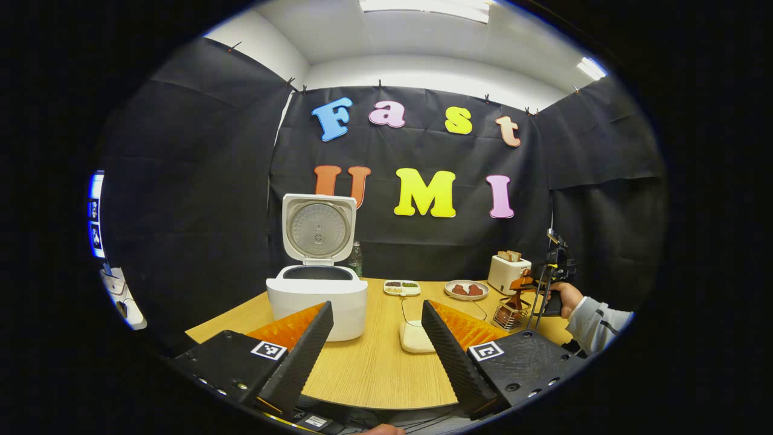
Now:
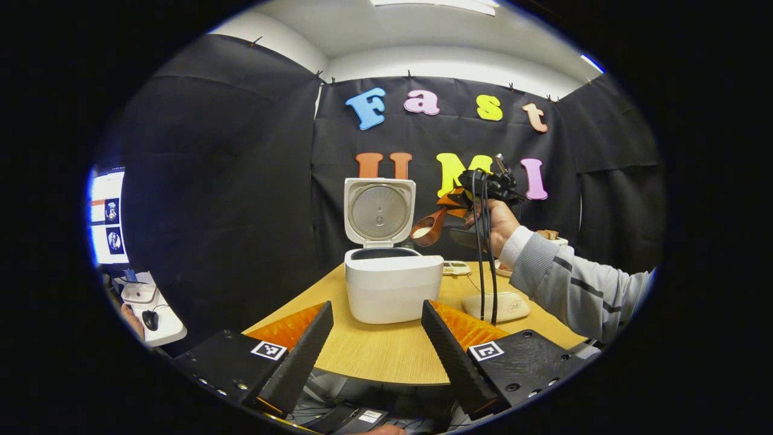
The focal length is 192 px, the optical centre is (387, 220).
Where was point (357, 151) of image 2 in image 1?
[316, 163]
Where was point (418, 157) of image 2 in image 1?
[377, 172]
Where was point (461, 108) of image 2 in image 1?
[428, 120]
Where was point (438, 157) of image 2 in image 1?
[398, 172]
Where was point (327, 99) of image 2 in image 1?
[295, 108]
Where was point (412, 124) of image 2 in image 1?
[375, 137]
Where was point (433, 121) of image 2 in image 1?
[397, 134]
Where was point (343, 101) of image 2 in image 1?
[310, 111]
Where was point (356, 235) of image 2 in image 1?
[295, 251]
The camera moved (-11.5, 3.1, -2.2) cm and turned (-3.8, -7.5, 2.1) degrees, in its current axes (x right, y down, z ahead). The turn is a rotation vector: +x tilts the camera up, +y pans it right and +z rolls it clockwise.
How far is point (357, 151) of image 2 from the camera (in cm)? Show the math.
Match in image 1: (316, 163)
Lens distortion: too large to triangulate
Depth by eye ≈ 106.7 cm
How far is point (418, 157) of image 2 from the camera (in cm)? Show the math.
Match in image 1: (377, 172)
Lens distortion: too large to triangulate
Depth by eye ≈ 103.2 cm
